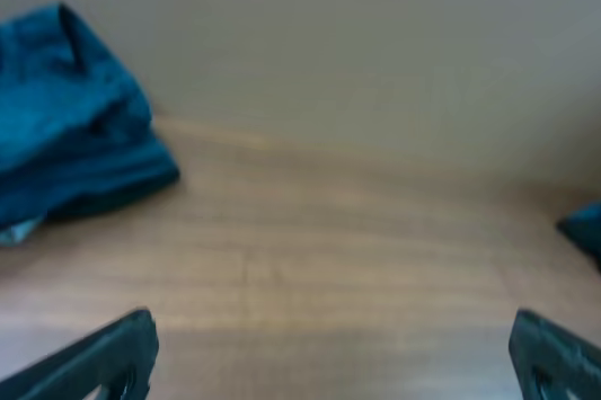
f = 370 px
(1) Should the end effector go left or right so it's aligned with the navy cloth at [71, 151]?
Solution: Left.
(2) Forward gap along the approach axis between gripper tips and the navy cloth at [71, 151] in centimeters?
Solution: 24.4 cm.
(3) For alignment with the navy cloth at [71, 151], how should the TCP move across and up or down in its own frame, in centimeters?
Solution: 24.2 cm to the left, then 3.5 cm down.
